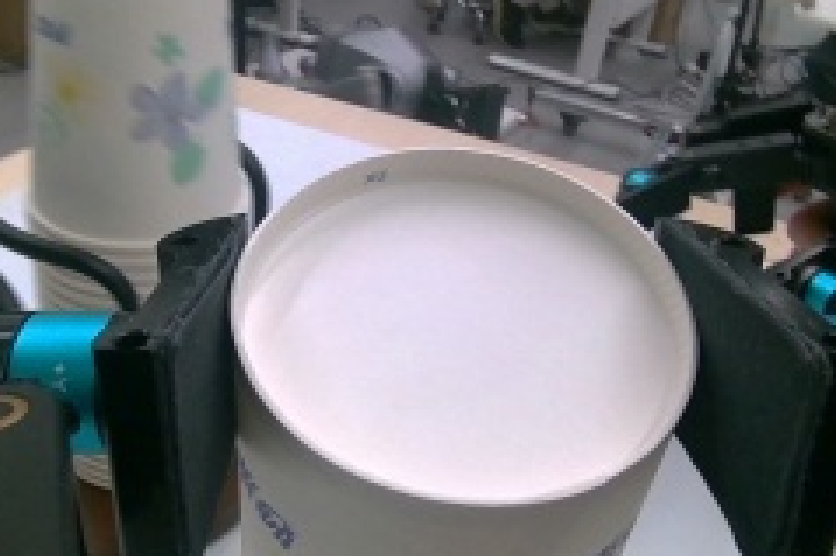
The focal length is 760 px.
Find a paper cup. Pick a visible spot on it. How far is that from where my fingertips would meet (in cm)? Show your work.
Where the fingertips would meet: at (450, 307), depth ≈ 11.2 cm
Paper cup: at (138, 169), depth ≈ 21.7 cm
Forward = object depth − fingertip depth = 21.7 − 11.2 = 10.5 cm
Right of the fingertips ≈ -7.9 cm
Down from the fingertips ≈ -3.3 cm
Total distance = √(forward² + right² + down²) = √(10.5² + (-7.9)² + (-3.3)²) = 13.5 cm
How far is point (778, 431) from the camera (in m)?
0.076
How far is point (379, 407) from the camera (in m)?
0.083
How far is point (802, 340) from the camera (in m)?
0.074
